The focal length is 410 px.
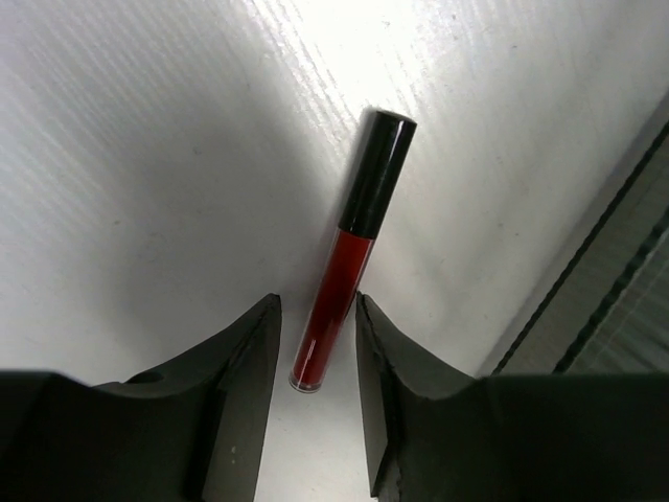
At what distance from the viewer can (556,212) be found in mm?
153

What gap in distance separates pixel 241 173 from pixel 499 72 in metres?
0.087

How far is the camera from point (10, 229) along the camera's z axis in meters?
0.123

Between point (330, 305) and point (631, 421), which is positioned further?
point (330, 305)

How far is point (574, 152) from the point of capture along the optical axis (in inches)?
5.68

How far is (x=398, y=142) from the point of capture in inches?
4.85

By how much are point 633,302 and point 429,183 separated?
7.5cm

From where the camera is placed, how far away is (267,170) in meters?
0.129

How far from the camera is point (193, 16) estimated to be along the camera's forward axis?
0.356ft

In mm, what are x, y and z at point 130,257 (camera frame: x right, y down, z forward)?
(-67, 0, 133)

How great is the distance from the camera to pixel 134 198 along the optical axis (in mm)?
126

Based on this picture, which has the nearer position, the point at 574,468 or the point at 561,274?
the point at 574,468

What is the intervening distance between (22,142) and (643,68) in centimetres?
19.5

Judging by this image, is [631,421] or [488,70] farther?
[488,70]

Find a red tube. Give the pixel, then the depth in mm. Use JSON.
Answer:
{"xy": [352, 240], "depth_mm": 135}

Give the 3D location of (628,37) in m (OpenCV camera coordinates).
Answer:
(0.094, -0.071, 0.130)

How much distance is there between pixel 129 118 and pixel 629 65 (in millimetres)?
160

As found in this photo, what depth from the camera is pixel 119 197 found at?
0.125 m
